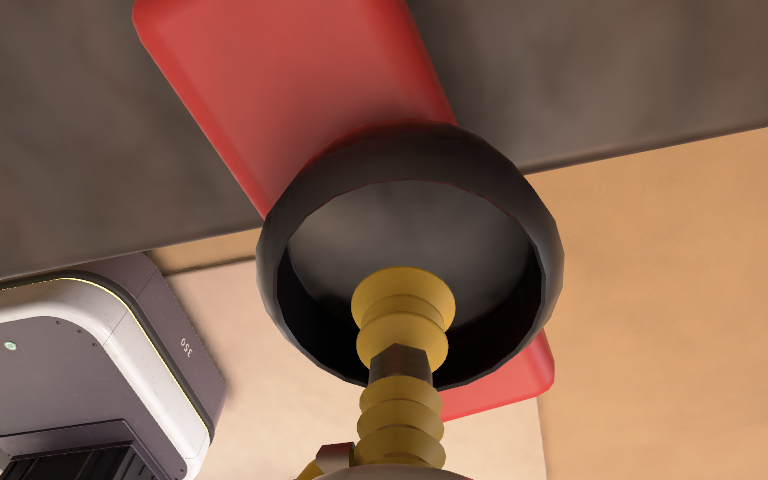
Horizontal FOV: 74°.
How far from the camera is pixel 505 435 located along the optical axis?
138.9 cm

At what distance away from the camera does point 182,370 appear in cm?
113.0

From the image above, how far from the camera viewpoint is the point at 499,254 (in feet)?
0.470

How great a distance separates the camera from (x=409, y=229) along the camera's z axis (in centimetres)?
14.0

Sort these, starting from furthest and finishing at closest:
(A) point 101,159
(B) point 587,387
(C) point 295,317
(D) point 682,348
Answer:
(B) point 587,387
(D) point 682,348
(A) point 101,159
(C) point 295,317

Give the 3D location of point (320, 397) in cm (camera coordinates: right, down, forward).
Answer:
(-16.5, 40.9, 133.7)

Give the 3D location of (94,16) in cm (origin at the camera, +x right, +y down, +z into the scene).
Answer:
(-8.7, -6.7, 15.4)

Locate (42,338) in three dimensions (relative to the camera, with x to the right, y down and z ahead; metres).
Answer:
(-0.622, 0.179, 0.937)

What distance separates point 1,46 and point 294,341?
13.2 cm

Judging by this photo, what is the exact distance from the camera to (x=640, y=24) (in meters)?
0.149

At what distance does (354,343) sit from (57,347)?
100.5 centimetres

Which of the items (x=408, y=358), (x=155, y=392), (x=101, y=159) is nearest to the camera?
(x=408, y=358)

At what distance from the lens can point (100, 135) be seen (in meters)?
0.174

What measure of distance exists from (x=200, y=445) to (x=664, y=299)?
1084 mm

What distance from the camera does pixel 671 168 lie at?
0.980 m

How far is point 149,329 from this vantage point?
1.041 meters

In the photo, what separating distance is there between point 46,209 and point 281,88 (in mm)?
123

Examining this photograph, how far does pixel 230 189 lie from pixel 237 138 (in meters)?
0.054

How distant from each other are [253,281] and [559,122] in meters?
1.045

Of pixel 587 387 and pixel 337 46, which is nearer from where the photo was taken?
pixel 337 46

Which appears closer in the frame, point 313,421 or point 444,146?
point 444,146

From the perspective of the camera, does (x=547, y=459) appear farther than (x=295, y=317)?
Yes

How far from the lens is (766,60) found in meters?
0.153
